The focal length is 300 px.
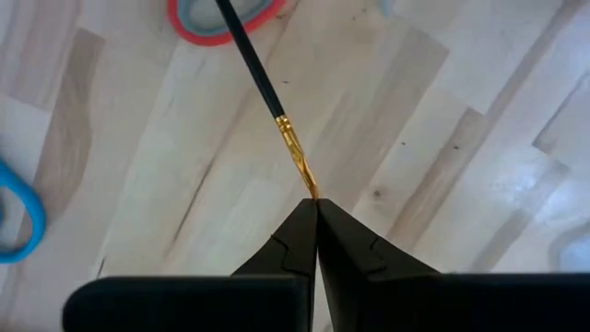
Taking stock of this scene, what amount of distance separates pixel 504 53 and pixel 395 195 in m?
0.10

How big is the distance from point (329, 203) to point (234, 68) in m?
0.09

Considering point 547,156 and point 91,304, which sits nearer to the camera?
point 91,304

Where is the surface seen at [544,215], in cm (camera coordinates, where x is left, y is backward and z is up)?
(-18.4, -21.7, -3.7)

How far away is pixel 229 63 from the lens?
155 mm

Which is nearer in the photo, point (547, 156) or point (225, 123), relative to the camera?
point (225, 123)

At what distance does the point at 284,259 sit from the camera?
0.07 m

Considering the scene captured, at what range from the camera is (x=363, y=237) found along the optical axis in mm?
76

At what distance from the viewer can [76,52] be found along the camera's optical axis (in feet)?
0.48

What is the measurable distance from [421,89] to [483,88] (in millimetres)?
39

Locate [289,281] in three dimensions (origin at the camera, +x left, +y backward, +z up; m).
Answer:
(0.000, -0.036, -0.014)

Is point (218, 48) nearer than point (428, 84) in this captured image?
Yes

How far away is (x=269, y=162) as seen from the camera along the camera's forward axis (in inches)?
6.97

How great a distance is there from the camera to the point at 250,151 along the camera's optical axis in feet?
0.57

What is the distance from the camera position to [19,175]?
16.2 cm

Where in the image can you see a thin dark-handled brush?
(263, 92)

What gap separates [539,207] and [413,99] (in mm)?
134

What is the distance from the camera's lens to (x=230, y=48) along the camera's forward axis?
0.15 m
